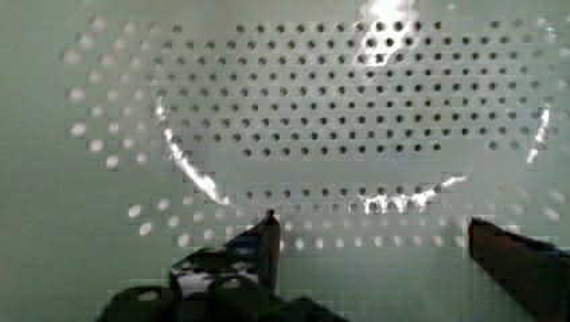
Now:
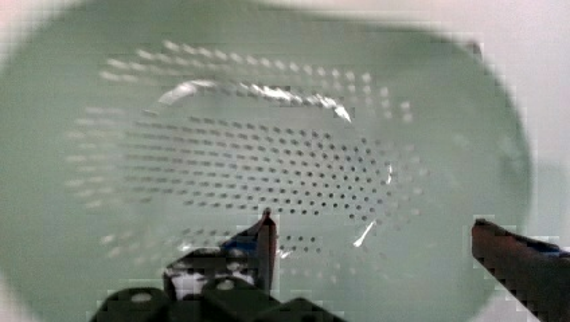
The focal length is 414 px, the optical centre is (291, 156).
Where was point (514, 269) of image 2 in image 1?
on the gripper
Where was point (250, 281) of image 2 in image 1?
on the gripper
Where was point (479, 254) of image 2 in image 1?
on the gripper
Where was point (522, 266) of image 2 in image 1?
on the gripper
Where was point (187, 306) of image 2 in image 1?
on the gripper
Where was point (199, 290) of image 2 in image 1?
on the gripper
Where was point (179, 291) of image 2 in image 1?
on the gripper
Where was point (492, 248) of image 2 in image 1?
on the gripper
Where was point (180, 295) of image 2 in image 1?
on the gripper
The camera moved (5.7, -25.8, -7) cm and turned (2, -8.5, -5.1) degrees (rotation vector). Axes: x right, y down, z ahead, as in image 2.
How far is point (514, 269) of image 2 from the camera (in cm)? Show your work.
Match in image 1: it moves with the camera, so can't triangulate
Depth ≈ 14.2 cm
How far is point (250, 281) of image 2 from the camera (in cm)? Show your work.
Match in image 1: it moves with the camera, so can't triangulate
Depth ≈ 10.8 cm
